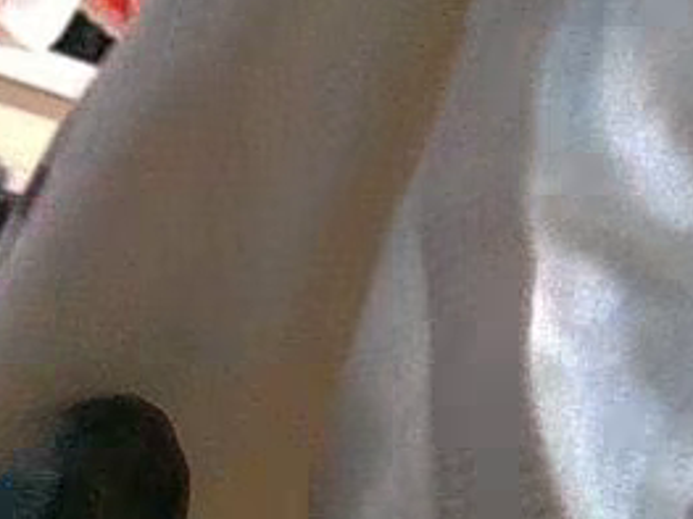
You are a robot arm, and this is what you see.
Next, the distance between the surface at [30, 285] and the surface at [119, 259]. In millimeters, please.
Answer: 9 millimeters
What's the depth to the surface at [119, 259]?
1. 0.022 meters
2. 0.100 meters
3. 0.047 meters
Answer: 2.
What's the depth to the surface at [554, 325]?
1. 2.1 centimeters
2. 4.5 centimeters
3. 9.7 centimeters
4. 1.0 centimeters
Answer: 3.
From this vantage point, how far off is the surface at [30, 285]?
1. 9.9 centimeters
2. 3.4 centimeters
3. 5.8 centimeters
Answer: 1.
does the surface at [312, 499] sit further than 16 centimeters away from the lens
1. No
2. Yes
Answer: 1.
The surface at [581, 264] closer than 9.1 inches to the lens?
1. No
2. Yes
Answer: 2.
